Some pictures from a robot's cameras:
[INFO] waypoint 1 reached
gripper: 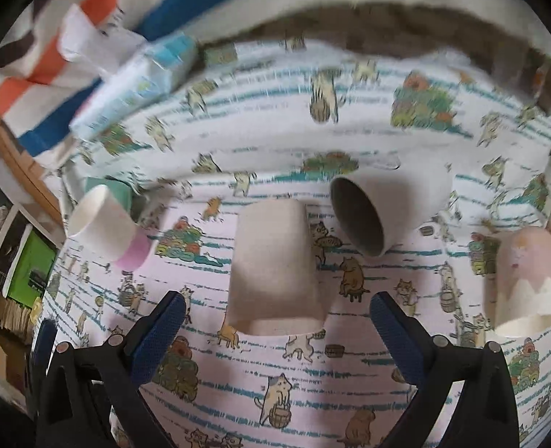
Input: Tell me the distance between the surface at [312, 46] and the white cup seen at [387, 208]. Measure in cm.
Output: distance from the surface at [312, 46] to the white cup seen at [387, 208] is roughly 21.0 cm
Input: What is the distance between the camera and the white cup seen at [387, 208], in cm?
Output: The photo places the white cup seen at [387, 208] at a depth of 15.2 cm.
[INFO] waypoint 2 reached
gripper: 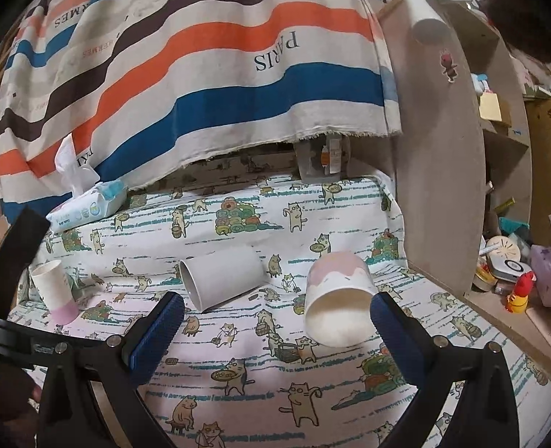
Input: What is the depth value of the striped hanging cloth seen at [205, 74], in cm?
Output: Relative to the camera, the striped hanging cloth seen at [205, 74] sits at a depth of 28.0 cm.
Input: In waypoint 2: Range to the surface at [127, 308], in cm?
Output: The distance between the lens and the surface at [127, 308] is 30.4 cm.
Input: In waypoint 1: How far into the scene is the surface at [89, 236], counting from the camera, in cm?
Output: Looking through the camera, the surface at [89, 236] is about 18.4 cm away.
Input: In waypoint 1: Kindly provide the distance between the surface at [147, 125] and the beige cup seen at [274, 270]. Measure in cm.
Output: The direct distance between the surface at [147, 125] and the beige cup seen at [274, 270] works out to 23.5 cm.
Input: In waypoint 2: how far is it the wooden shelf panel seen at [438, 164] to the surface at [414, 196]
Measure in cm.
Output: As the crow flies, the wooden shelf panel seen at [438, 164] to the surface at [414, 196] is 8.4 cm.
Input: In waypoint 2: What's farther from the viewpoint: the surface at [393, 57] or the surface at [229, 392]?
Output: Checking the surface at [393, 57] against the surface at [229, 392], the farther from the camera turns out to be the surface at [393, 57].
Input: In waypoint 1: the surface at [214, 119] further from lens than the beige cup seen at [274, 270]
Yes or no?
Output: Yes
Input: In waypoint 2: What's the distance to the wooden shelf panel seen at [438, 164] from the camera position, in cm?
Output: The camera sees the wooden shelf panel seen at [438, 164] at a depth of 26.5 cm.
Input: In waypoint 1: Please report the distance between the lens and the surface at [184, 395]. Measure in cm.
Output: From the lens, the surface at [184, 395] is about 15.6 cm away.
